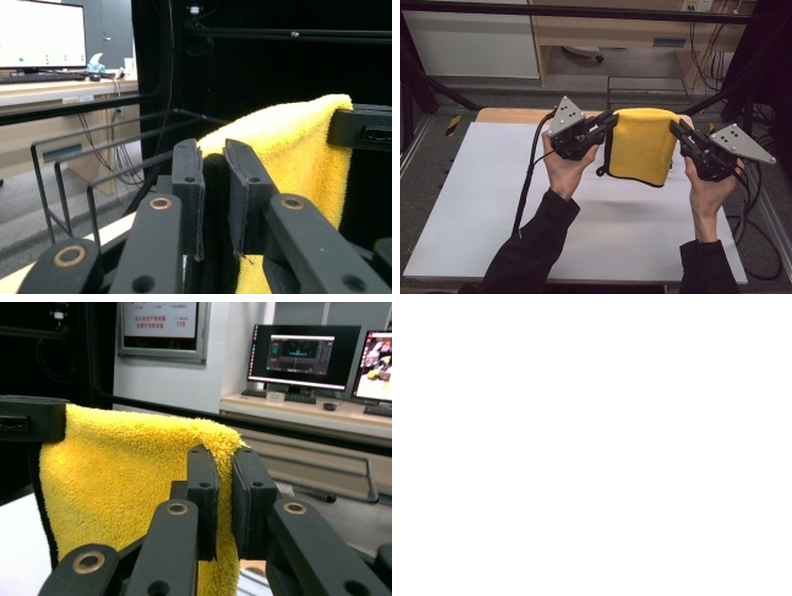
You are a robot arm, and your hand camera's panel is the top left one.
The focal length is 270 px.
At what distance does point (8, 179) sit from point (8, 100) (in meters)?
0.96

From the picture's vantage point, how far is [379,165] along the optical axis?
1011 mm

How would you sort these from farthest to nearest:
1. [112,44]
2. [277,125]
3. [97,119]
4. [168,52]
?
[112,44], [97,119], [168,52], [277,125]

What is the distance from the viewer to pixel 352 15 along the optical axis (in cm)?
94.1

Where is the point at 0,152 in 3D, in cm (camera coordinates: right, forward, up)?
(-90.9, 117.9, -2.6)

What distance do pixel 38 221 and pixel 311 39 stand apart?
159.6 cm

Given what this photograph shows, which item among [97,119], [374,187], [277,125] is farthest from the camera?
[97,119]

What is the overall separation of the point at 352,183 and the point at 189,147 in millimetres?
1188

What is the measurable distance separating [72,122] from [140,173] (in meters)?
0.75

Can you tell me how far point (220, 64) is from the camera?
4.435 feet

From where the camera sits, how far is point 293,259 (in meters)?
0.06

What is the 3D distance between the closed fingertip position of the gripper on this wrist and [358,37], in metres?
1.04

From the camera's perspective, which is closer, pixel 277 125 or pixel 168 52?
pixel 277 125

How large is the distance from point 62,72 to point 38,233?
92.6 centimetres

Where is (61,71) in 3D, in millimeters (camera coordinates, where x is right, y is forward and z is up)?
(-817, 1566, 459)

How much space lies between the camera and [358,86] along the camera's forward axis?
992 millimetres

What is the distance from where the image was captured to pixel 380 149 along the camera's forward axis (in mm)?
171

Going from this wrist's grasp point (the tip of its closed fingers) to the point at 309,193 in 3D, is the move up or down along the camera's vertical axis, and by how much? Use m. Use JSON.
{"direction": "down", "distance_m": 0.025}

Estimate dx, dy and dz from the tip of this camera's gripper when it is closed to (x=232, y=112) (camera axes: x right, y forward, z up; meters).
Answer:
(0.180, 1.278, 0.188)

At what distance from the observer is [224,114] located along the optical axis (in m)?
1.43

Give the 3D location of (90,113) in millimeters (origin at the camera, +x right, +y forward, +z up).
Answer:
(-589, 1439, 187)

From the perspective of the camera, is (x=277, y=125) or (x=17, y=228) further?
(x=17, y=228)

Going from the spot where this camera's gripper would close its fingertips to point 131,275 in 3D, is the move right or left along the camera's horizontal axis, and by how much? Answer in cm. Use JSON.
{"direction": "left", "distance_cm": 1.6}

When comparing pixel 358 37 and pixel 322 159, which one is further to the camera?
pixel 358 37

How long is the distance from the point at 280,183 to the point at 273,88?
112.6 centimetres

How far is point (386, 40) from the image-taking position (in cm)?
86.7

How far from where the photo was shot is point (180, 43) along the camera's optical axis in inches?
53.10
